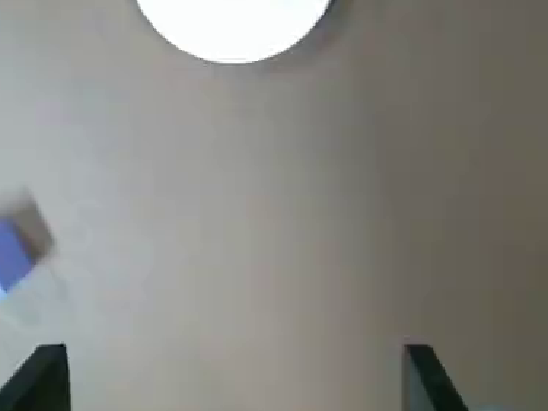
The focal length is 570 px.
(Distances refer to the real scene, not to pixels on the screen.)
**How far is it from point (x=261, y=404) over to point (x=220, y=321)? Tell me briefly.**
Straight-line distance, point (x=261, y=404) to point (x=220, y=321): 106mm.

**Depth estimate for point (x=220, y=321), please. Tell me briefly.**
The depth of point (x=220, y=321) is 596mm.

**Which is farther away in this picture, point (x=408, y=89) or point (x=261, y=404)? Use a full sentence.**
Comparing point (x=408, y=89) with point (x=261, y=404), the object at greater depth is point (x=261, y=404).

**Say the depth of point (x=327, y=372). Tell me briefly.**
Along the camera's viewing axis, point (x=327, y=372) is 611mm out.

**What's the depth of point (x=378, y=238) in this frame? Tell me briefly.**
From the lens, point (x=378, y=238) is about 565mm away.

**Tell me how far into the scene point (x=115, y=274) sits, measured from the camera. Tell me briefly.**
Looking through the camera, point (x=115, y=274) is about 582mm away.

**Along the viewing direction, how far away is point (x=231, y=280)? Tell me briefly.**
The picture puts point (x=231, y=280) at a depth of 582mm.

